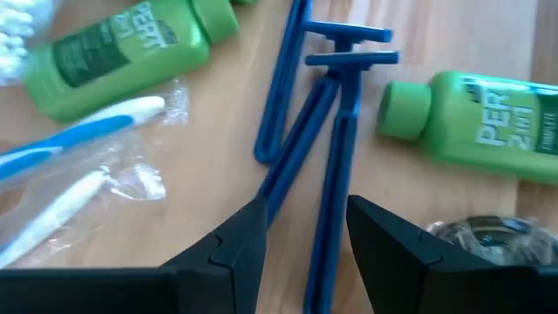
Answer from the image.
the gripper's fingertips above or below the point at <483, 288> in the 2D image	above
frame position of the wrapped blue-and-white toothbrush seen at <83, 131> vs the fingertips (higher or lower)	higher
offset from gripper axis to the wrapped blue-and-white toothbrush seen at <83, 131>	10.4 cm left, 2.1 cm up
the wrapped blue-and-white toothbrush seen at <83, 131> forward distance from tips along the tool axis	3.0 cm
